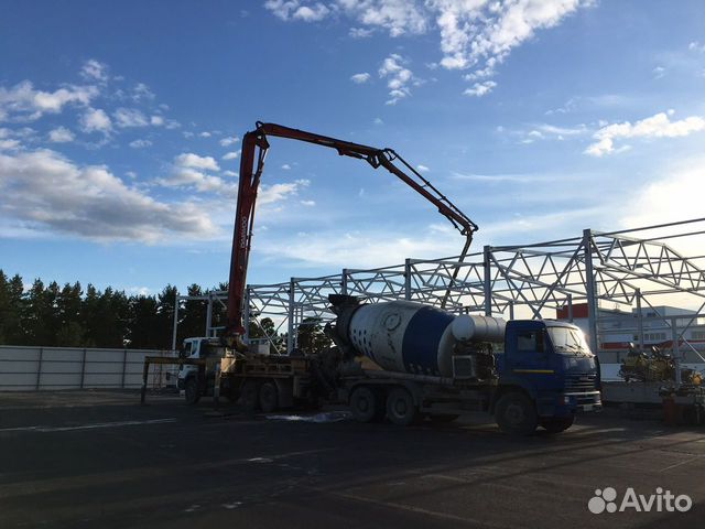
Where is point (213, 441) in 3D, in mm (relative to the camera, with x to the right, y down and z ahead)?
(-3133, 3975, 13156)

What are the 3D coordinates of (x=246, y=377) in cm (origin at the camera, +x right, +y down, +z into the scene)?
(-410, 435, 2256)

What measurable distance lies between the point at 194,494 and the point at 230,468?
1.91 m

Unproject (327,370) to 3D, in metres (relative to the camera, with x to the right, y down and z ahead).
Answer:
(-0.88, 3.76, 20.69)

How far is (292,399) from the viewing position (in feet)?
69.5

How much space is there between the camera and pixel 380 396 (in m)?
18.2

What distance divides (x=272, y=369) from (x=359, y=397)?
4.47 m

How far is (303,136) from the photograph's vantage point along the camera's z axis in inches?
927

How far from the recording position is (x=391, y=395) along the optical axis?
702 inches

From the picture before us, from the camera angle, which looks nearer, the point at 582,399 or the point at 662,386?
the point at 582,399

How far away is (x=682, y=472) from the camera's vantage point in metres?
9.74

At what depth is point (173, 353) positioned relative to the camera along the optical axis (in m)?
39.2

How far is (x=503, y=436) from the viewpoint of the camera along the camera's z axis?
14.5m

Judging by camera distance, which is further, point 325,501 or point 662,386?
point 662,386

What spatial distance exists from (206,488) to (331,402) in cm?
1392

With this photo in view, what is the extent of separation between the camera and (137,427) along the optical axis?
15.9 m

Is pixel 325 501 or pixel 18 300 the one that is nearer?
pixel 325 501

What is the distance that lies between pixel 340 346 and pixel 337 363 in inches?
27.7

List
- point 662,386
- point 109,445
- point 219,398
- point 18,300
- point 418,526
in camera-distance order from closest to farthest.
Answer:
1. point 418,526
2. point 109,445
3. point 662,386
4. point 219,398
5. point 18,300

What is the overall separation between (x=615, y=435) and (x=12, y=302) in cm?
7567

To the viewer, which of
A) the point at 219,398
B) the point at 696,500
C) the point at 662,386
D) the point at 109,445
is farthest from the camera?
the point at 219,398

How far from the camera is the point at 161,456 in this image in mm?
10953

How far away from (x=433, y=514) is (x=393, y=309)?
38.2 feet
